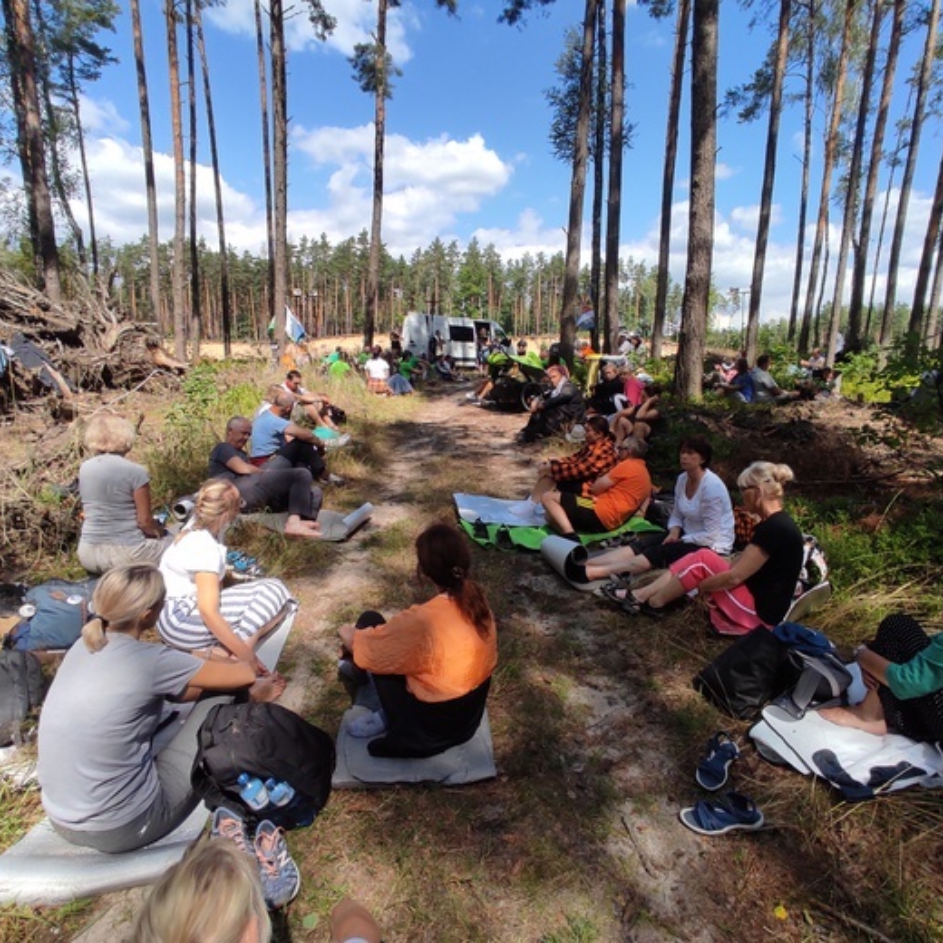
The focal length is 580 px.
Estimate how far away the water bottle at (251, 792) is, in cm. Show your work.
Edges: (252, 776), (252, 811)
Actual span ≈ 13.8 cm
Span in pixels = 811 - 776 = 35 px
Depth = focal length × actual span / span in pixels = 580 × 13.8 / 35 = 228.7 cm
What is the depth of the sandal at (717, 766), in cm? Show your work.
Edges: (729, 733), (703, 790)
Actual span ≈ 28.3 cm
Span in pixels = √((729 - 703)² + (790 - 733)²) = 63 px
Depth = focal length × actual span / span in pixels = 580 × 28.3 / 63 = 260.5 cm
